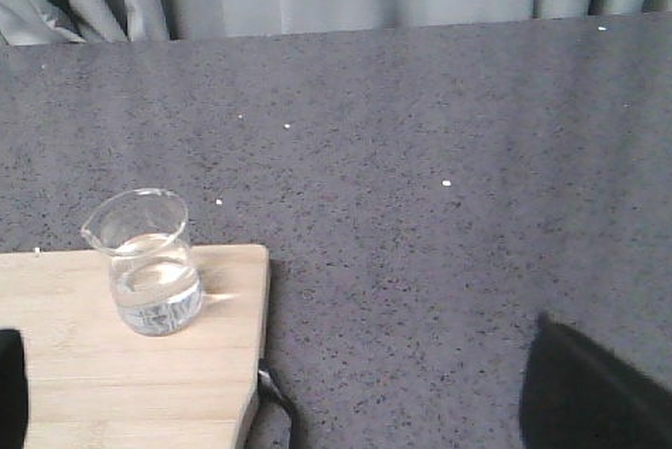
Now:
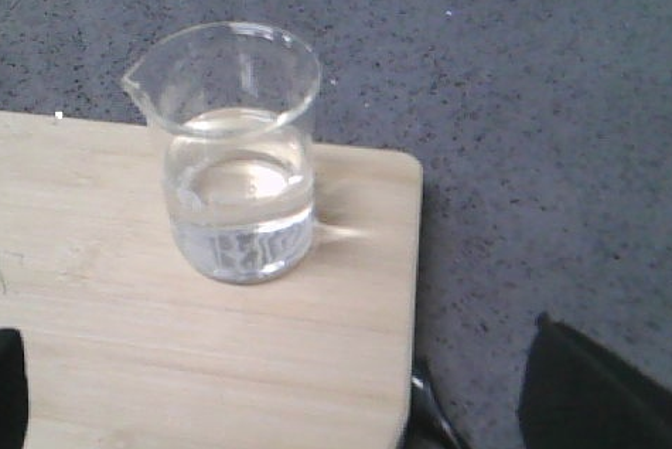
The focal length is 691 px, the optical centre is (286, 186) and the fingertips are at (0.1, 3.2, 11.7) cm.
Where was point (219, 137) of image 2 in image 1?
[138, 254]
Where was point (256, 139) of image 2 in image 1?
[160, 250]
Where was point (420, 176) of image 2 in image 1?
[267, 256]
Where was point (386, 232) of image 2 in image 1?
[246, 293]
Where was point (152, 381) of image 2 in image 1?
[114, 394]
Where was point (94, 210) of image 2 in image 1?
[69, 306]
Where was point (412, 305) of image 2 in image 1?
[260, 331]
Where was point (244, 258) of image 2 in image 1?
[160, 320]
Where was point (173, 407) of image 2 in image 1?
[127, 405]
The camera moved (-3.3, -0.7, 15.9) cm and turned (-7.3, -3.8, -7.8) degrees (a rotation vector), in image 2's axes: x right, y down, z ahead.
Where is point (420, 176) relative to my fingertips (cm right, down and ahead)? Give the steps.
Match in image 1: (267, 256)
Lens distortion: small
Without the rotation = (267, 256) rotated by (7.3, 3.8, 7.8) degrees = (309, 168)
Shift in x = 309 - 420 = -111 px
Pixels from centre = 309 - 286 = 23 px
Depth = (focal length × move right - pixels from centre × move ahead) / shift = (691 × (-3.3) - 23 × 15.9) / (-111) = (-2280.3 - 365.7) / (-111) = -2646 / (-111) = 23.8 cm
Right of the camera = (x - centre x) × depth / focal length = (420 - 286) × 23.8 / 691 = 4.6 cm
Down from the camera = (y - centre y) × depth / focal length = (176 - 186) × 23.8 / 691 = -0.3 cm
From the fingertips = (right, down, depth) - fingertips = (4.6, -0.3, 23.8) - (0.1, 3.2, 11.7) = (4.5, -3.5, 12.1) cm
If I closed now, would that point be between the fingertips? no
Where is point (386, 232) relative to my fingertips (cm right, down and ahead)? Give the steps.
Match in image 1: (246, 293)
Lens distortion: small
Without the rotation = (246, 293) rotated by (7.3, 3.8, 7.8) degrees = (284, 201)
Shift in x = 284 - 386 = -102 px
Pixels from centre = 284 - 286 = -2 px
Depth = (focal length × move right - pixels from centre × move ahead) / shift = (691 × (-3.3) - (-2) × 15.9) / (-102) = (-2280.3 - (-31.8)) / (-102) = -2248.5 / (-102) = 22.0 cm
Right of the camera = (x - centre x) × depth / focal length = (386 - 286) × 22.0 / 691 = 3.2 cm
Down from the camera = (y - centre y) × depth / focal length = (232 - 186) × 22.0 / 691 = 1.5 cm
From the fingertips = (right, down, depth) - fingertips = (3.2, 1.5, 22.0) - (0.1, 3.2, 11.7) = (3.1, -1.7, 10.3) cm
If I closed now, would that point be between the fingertips? no
